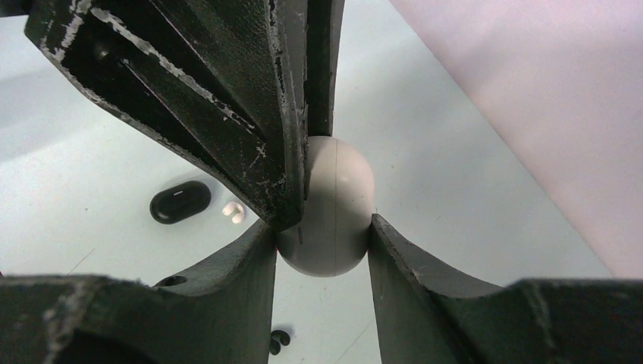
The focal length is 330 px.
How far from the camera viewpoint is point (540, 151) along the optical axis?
578mm

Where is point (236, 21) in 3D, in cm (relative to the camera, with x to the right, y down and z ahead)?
(-1.9, -3.5, 7.1)

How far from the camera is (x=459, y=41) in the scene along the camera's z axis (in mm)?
591

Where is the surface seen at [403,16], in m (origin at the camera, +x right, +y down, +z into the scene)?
(0.159, -0.334, 0.649)

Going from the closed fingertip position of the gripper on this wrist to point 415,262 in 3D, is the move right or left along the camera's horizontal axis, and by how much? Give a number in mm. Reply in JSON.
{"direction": "right", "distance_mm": 26}

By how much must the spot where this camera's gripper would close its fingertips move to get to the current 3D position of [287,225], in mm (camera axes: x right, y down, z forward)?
(-12, -3, -37)

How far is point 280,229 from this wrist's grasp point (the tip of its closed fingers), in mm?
39

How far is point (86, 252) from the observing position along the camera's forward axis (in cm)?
33.8

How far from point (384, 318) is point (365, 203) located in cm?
3.9

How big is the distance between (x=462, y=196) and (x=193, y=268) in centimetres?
51.5

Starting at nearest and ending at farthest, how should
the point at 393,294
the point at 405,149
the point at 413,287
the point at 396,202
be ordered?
the point at 413,287 → the point at 393,294 → the point at 396,202 → the point at 405,149

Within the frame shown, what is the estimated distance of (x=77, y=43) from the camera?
7.6 cm

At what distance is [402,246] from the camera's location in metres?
0.104

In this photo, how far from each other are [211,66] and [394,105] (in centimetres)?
50.6

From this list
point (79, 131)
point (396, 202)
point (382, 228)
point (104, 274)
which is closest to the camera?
point (382, 228)

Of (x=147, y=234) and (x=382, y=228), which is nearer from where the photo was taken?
(x=382, y=228)

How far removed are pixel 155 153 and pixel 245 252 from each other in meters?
0.355

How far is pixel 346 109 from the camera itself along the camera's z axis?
20.34 inches

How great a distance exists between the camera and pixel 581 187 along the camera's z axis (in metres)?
0.553

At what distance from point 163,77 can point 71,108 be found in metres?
0.401

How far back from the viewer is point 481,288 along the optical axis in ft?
0.226

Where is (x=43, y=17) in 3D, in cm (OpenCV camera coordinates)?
(-6.3, -3.7, 7.3)

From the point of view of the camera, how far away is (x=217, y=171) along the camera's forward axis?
102mm

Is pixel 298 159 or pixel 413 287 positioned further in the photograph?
pixel 298 159

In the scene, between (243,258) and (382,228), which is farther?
(382,228)

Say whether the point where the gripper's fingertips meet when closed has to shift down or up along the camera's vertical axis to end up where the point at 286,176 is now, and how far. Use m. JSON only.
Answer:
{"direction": "up", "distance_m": 0.019}

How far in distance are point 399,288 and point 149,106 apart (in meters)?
0.085
